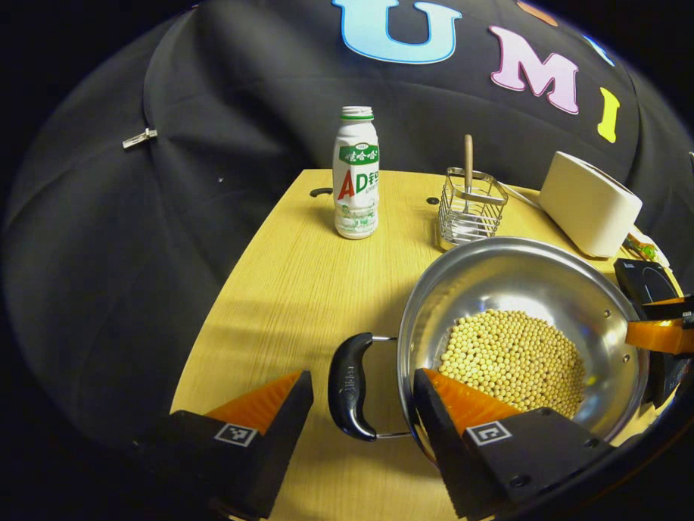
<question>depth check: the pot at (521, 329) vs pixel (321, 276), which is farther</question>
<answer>pixel (321, 276)</answer>
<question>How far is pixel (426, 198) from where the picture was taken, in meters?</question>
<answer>~0.455 m</answer>
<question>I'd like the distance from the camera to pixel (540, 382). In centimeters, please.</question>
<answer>~14.4 cm</answer>
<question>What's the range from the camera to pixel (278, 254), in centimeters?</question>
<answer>~31.3 cm</answer>
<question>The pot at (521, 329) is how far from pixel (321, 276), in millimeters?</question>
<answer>~237 mm</answer>
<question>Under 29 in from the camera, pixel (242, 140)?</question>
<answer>yes</answer>
